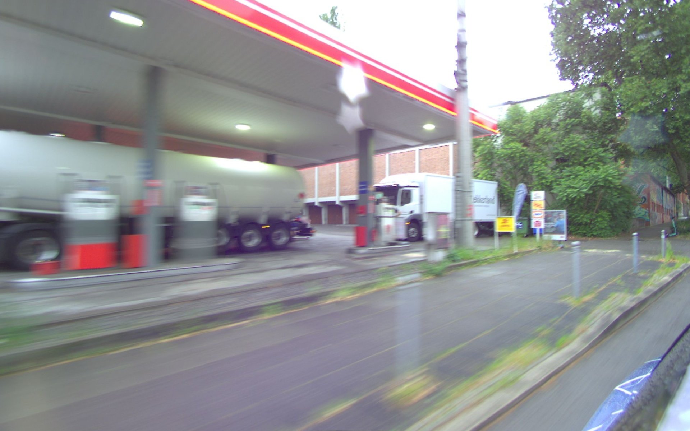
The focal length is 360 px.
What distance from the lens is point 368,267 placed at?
373 inches

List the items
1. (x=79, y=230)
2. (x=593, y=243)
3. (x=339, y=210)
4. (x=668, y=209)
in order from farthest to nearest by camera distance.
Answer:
1. (x=668, y=209)
2. (x=339, y=210)
3. (x=593, y=243)
4. (x=79, y=230)

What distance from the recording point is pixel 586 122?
26605 millimetres

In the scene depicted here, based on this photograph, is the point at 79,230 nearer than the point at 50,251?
Yes

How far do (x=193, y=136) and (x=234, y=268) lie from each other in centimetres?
845

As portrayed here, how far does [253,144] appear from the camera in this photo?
55.9ft

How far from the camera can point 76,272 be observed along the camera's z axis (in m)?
7.17

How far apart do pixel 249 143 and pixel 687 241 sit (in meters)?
22.0

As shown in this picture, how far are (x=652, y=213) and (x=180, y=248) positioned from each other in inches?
1774

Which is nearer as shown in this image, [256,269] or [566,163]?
[256,269]

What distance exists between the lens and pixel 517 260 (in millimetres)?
10330

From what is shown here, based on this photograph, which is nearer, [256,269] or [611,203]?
[256,269]

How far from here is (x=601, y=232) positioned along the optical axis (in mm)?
20642

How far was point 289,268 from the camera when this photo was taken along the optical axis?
30.1 feet

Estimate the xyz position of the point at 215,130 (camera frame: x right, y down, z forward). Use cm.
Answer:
(-509, -316, 1448)

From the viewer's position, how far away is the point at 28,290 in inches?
255

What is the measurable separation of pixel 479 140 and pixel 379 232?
16516mm

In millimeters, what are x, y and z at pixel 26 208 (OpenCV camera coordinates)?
(-7876, -77, 8936)

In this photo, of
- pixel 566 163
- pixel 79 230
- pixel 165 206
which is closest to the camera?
pixel 79 230

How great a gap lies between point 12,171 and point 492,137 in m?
28.2

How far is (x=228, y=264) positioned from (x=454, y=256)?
5.93 m

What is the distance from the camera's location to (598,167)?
20.5 m

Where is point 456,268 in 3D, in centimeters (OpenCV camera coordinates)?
(289, 137, 887)
